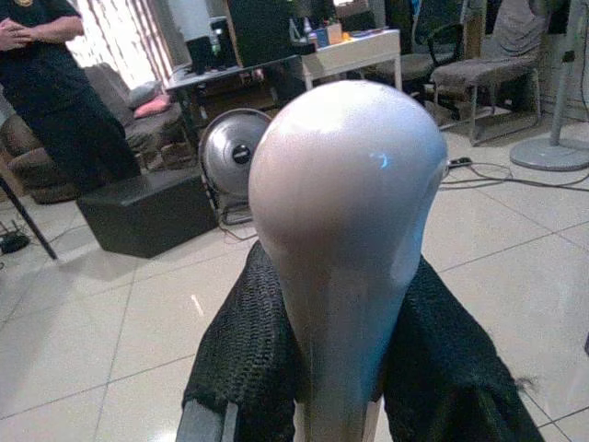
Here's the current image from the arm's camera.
distance camera to the point at x=215, y=157: 65.2 inches
range the point at x=215, y=157 to the point at x=554, y=361: 54.5 inches
estimated depth of the point at x=327, y=89: 2.7 inches
est. distance the point at x=236, y=326 to the point at x=327, y=89: 1.8 inches
camera depth of the point at x=236, y=326: 2.4 inches
the point at x=364, y=340 distance from lens: 2.4 inches
distance between the point at x=282, y=293 and the point at x=364, y=340: 0.6 inches
which farther the point at x=554, y=361 vs the point at x=282, y=293: the point at x=554, y=361
